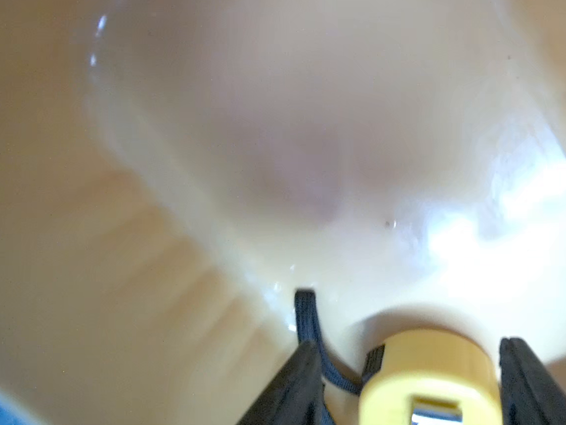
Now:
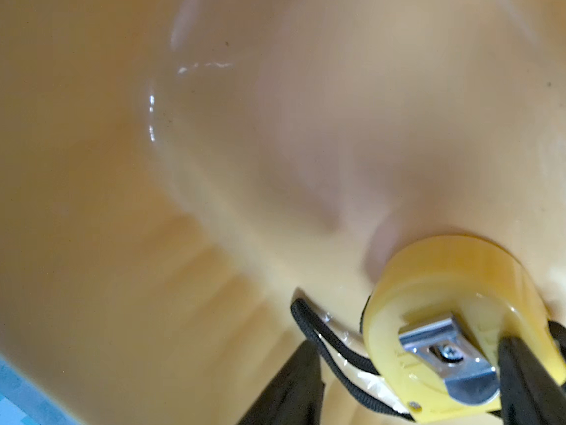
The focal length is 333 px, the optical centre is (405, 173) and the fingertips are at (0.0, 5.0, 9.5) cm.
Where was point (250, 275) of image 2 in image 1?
[224, 269]
